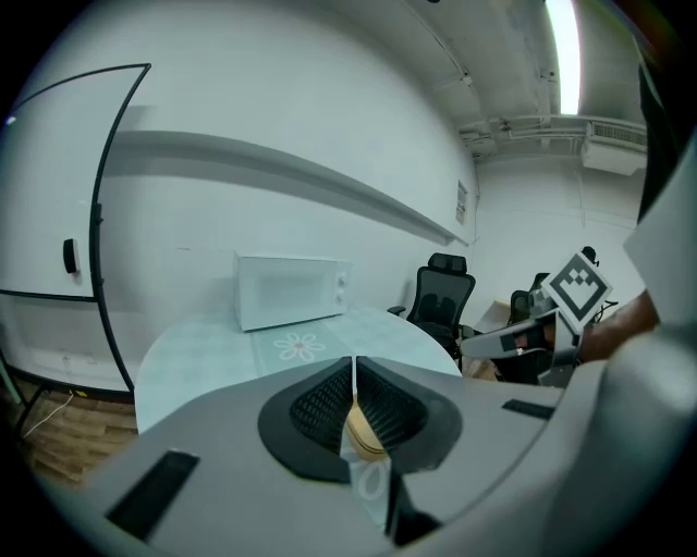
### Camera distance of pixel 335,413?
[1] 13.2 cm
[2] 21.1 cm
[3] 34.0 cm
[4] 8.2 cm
4

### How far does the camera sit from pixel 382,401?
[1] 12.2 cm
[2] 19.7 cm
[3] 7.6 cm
3

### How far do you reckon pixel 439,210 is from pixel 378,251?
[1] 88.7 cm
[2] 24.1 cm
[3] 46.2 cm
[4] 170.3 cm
1

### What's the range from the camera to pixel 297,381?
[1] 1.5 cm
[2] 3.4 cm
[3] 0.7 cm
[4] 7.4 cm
4

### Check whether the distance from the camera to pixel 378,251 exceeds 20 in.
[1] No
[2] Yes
2

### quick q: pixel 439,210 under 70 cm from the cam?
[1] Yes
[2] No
2

